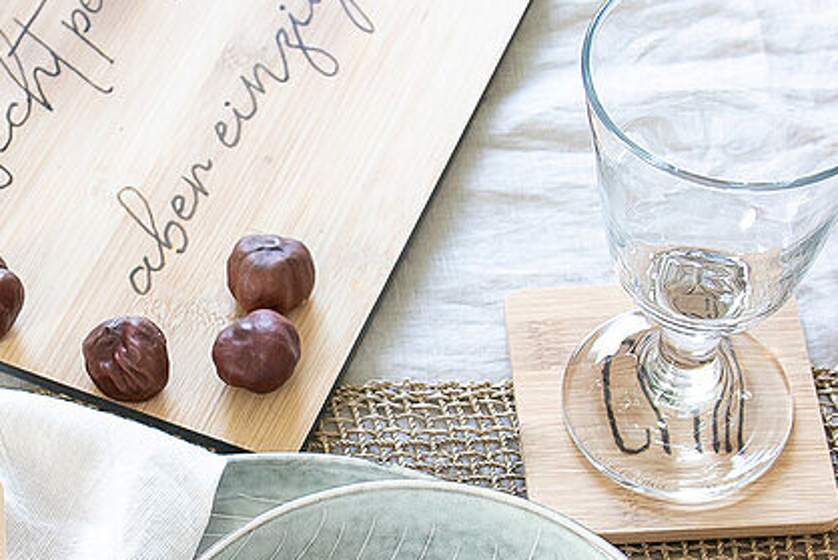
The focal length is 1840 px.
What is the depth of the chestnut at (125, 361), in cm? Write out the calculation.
Opposite edges: (83, 358), (169, 358)
True size ≈ 3.7 cm
Apparent size = 169 - 83 = 86 px
Depth = focal length · true size / apparent size = 1840 · 3.7 / 86 = 79.2 cm
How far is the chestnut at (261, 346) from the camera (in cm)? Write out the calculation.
Opposite edges: (211, 351), (300, 351)
True size ≈ 3.9 cm
Apparent size = 300 - 211 = 89 px
Depth = focal length · true size / apparent size = 1840 · 3.9 / 89 = 80.6 cm
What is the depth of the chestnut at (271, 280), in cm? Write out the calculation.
Opposite edges: (226, 274), (315, 274)
True size ≈ 4.0 cm
Apparent size = 315 - 226 = 89 px
Depth = focal length · true size / apparent size = 1840 · 4.0 / 89 = 82.7 cm
